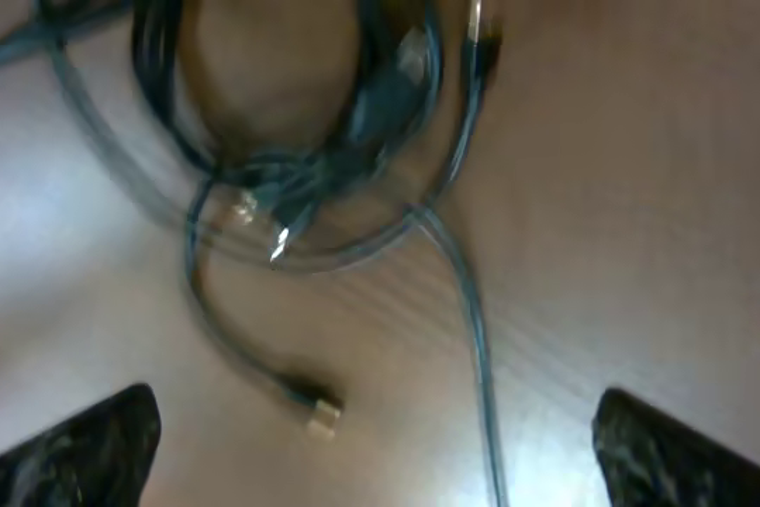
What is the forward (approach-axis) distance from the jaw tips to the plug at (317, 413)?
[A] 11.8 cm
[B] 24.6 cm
A

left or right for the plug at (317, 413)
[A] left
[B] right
A

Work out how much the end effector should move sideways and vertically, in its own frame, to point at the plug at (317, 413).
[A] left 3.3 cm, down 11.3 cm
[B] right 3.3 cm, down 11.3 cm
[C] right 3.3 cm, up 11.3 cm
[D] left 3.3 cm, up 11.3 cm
A

